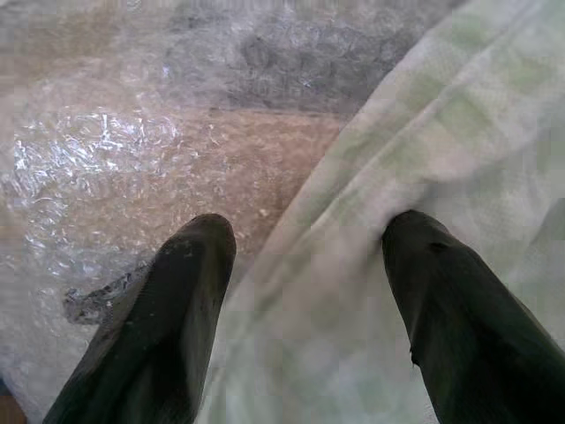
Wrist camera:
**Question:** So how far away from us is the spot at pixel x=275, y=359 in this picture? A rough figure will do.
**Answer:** Estimated at 5 in.

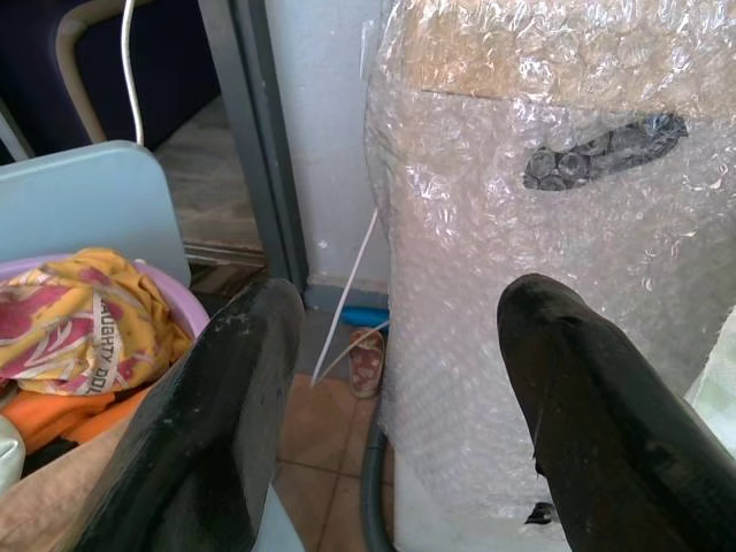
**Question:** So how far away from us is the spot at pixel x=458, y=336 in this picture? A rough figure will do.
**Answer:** Estimated at 11 in.

